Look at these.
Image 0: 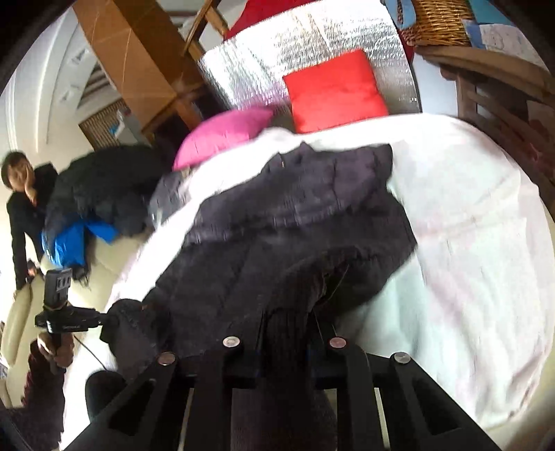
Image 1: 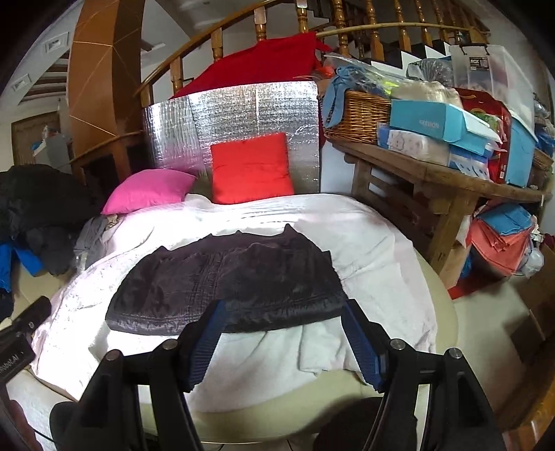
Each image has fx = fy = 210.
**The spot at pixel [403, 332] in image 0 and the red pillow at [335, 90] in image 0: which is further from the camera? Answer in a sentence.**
Of the spot at pixel [403, 332] in image 0 and the red pillow at [335, 90] in image 0, the one with the larger depth is the red pillow at [335, 90] in image 0.

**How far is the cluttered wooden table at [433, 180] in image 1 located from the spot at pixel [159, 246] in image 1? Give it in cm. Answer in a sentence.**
Going straight from the cluttered wooden table at [433, 180] in image 1 to the spot at pixel [159, 246] in image 1 covers 80.8 cm.

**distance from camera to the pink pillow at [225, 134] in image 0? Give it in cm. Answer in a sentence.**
The pink pillow at [225, 134] in image 0 lies at roughly 65.8 cm from the camera.

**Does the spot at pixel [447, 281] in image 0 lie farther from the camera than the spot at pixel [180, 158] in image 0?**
no

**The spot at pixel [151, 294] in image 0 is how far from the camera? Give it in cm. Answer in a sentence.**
The camera is separated from the spot at pixel [151, 294] in image 0 by 42.4 cm.

